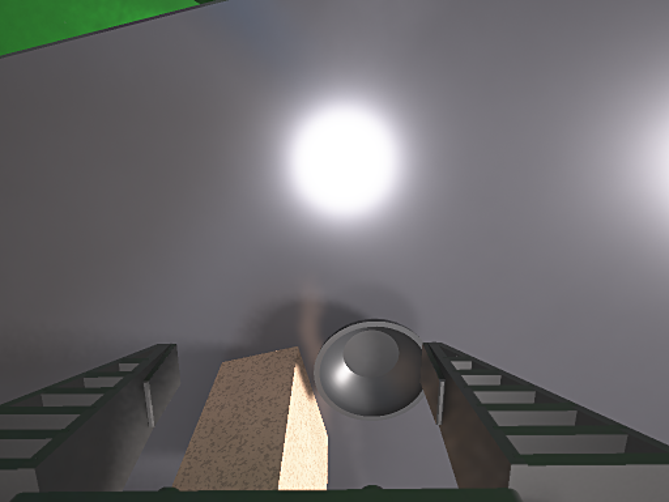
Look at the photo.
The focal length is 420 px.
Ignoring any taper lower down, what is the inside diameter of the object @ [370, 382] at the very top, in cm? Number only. 7.7
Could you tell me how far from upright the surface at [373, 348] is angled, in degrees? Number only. 90
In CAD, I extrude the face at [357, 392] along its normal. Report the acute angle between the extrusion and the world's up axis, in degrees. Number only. 47
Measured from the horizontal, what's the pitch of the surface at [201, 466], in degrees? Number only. 90
